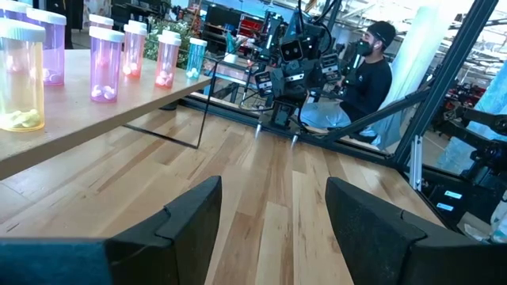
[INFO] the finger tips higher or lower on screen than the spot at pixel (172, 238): higher
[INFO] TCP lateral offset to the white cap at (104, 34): left: 13.5 centimetres
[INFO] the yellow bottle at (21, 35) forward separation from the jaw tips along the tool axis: 5.1 centimetres
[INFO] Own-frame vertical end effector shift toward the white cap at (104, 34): up
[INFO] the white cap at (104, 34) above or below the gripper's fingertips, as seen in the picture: above
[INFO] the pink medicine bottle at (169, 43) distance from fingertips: 26.8 centimetres
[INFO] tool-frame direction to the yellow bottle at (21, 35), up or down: up
